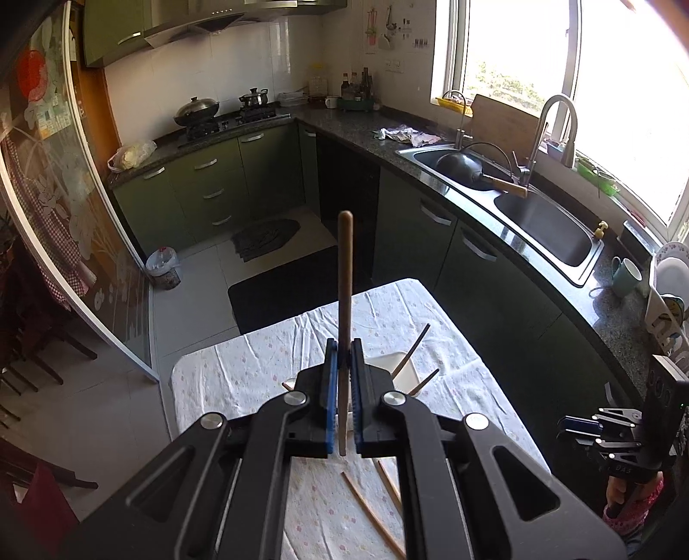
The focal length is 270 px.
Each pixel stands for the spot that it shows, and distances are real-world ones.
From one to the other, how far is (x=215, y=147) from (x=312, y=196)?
762mm

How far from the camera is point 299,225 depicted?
195.0 cm

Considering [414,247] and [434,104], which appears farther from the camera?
[434,104]

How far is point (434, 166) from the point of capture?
929 millimetres

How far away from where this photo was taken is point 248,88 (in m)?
1.563

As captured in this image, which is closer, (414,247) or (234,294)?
(414,247)

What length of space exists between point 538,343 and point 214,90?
2.371m

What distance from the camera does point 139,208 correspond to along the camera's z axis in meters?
1.282

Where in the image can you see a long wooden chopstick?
[344,276]

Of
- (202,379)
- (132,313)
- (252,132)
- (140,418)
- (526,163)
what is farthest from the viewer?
(252,132)

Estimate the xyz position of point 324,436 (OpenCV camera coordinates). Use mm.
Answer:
(-5, 46, 69)

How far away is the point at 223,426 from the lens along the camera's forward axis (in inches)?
2.56

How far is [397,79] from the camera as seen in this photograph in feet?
4.164

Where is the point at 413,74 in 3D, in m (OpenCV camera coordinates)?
(0.414, -1.210, 1.151)

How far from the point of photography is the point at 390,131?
3.657 feet

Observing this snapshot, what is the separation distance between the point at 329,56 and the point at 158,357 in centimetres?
245.7

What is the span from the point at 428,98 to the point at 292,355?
1.475 m

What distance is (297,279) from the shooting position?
1.579 metres
